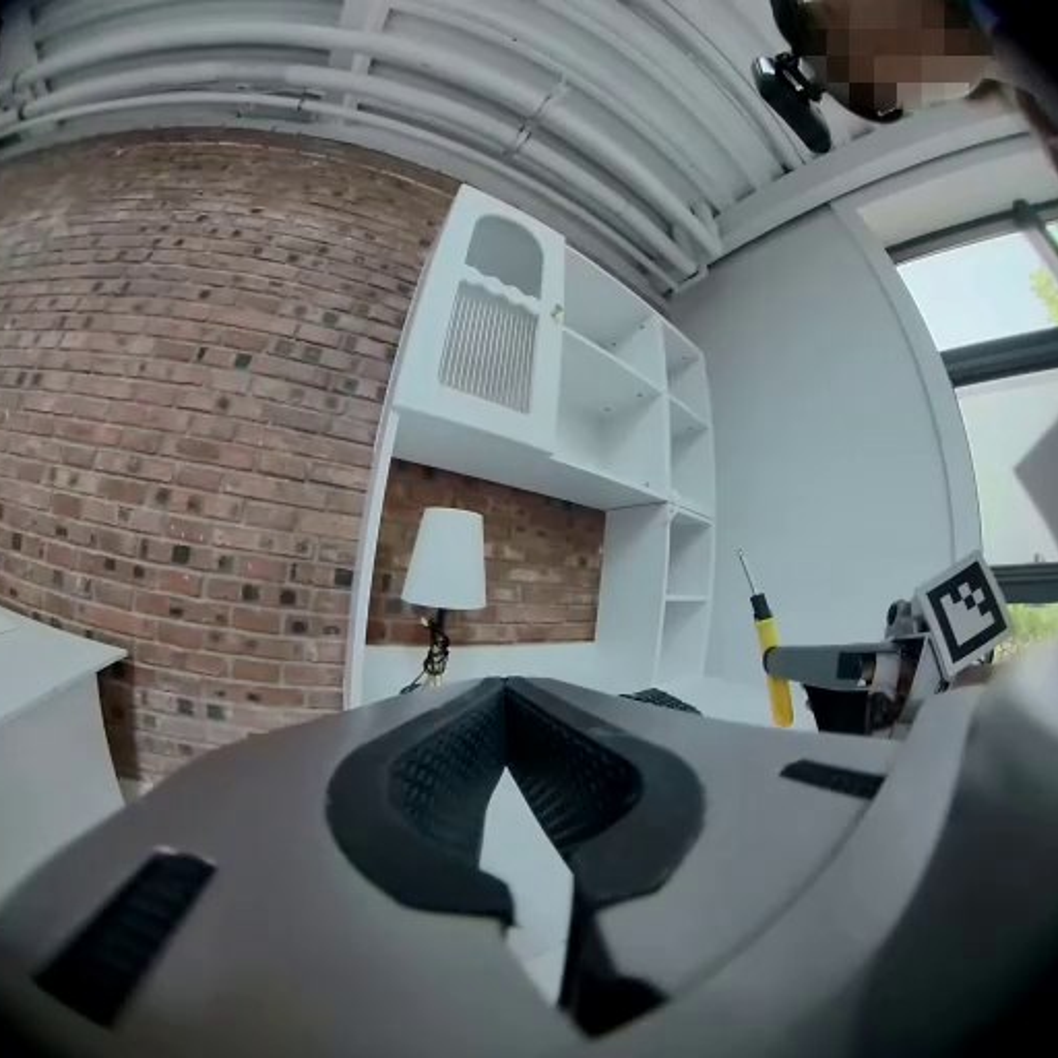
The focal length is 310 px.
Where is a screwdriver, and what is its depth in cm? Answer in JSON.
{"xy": [769, 637], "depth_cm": 20.9}
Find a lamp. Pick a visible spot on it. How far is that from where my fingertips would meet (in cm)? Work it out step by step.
Where the fingertips would meet: at (520, 671), depth ≈ 11.0 cm
Lamp: at (447, 571), depth ≈ 52.2 cm
Ahead = object depth - fingertip depth = 52.2 - 11.0 = 41.2 cm
Right of the fingertips ≈ -9.7 cm
Down from the fingertips ≈ 2.0 cm
Total distance = √(ahead² + right² + down²) = √(41.2² + (-9.7)² + 2.0²) = 42.4 cm
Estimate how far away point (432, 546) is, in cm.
53.3
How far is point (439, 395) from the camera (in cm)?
47.0
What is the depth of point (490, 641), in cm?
84.2
